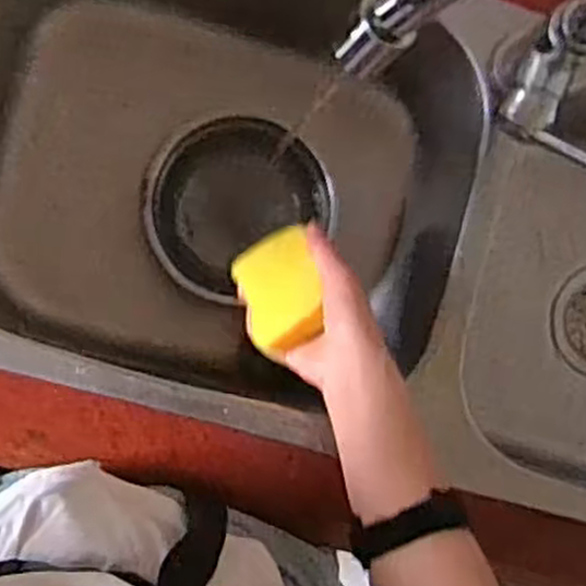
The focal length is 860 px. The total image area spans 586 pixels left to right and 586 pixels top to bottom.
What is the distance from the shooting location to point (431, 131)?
0.767 m

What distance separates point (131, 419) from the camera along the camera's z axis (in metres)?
0.619

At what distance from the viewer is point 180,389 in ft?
2.031

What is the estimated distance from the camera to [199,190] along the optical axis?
0.767m

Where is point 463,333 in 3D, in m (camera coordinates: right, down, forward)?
(0.130, 0.032, 0.656)

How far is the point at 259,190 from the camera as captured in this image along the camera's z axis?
772mm

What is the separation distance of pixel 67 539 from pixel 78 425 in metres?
0.167

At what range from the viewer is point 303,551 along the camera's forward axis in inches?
23.05

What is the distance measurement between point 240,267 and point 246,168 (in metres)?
0.144

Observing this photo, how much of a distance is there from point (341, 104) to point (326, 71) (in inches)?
1.30

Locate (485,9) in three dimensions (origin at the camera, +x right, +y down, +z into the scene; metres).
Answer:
(0.141, -0.206, 0.653)

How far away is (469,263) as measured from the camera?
0.660 metres

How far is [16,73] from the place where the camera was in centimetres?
73.0

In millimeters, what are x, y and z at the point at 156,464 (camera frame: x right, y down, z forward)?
(-101, 128, 622)

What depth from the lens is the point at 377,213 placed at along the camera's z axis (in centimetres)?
79.5

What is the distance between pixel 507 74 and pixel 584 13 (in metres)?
0.094

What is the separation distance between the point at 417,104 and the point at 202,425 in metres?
0.350
